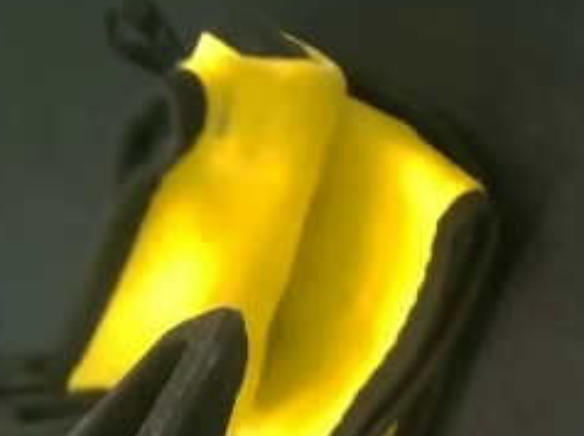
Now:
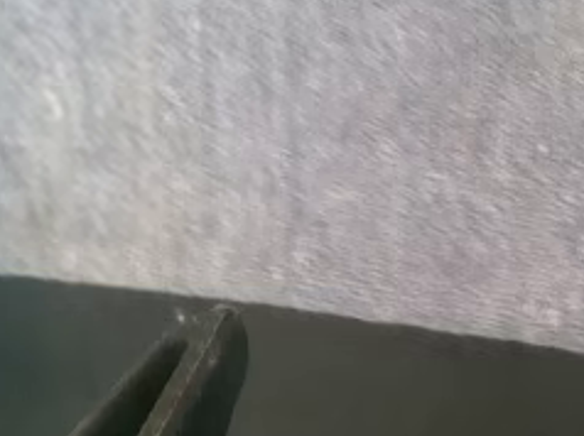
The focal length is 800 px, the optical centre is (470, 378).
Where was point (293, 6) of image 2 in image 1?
out of view
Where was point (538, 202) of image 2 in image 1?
out of view
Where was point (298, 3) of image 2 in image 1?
out of view
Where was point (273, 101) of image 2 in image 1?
out of view
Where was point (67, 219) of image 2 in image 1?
out of view
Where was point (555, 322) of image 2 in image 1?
out of view
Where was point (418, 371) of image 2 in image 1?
out of view
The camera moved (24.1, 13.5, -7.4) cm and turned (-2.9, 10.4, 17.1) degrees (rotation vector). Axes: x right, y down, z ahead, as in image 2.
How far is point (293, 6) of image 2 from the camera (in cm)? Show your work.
In image 1: out of view, so can't triangulate
Depth: about 23.0 cm
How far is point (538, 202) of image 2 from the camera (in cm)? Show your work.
In image 1: out of view, so can't triangulate
Depth: about 21.4 cm
